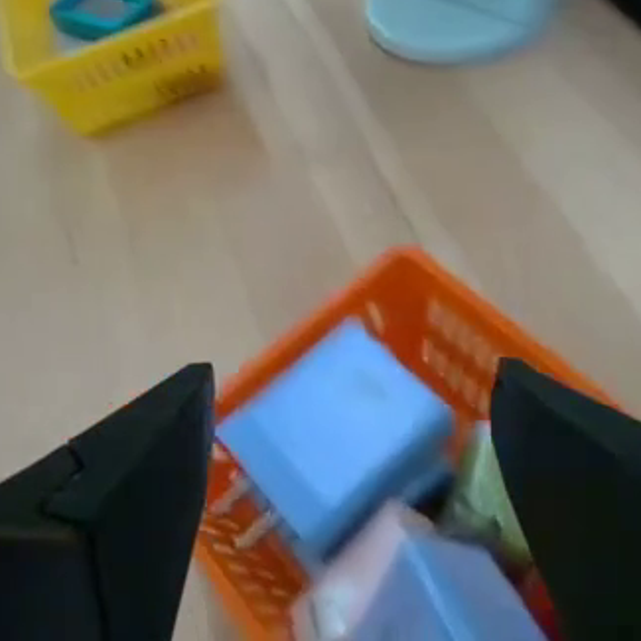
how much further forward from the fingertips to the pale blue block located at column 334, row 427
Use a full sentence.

Along the tool axis, the pale blue block located at column 334, row 427 sits beyond the tool tip by 0.059 meters.

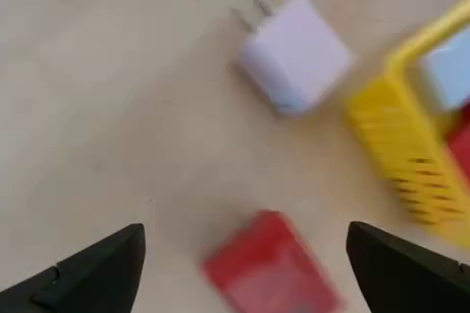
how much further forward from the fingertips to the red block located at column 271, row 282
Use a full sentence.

Along the tool axis, the red block located at column 271, row 282 sits beyond the tool tip by 0.031 meters.

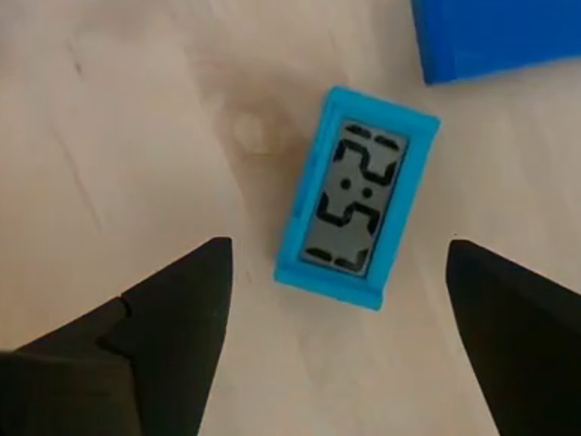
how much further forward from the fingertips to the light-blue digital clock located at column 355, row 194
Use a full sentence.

Along the tool axis, the light-blue digital clock located at column 355, row 194 sits beyond the tool tip by 0.045 meters.

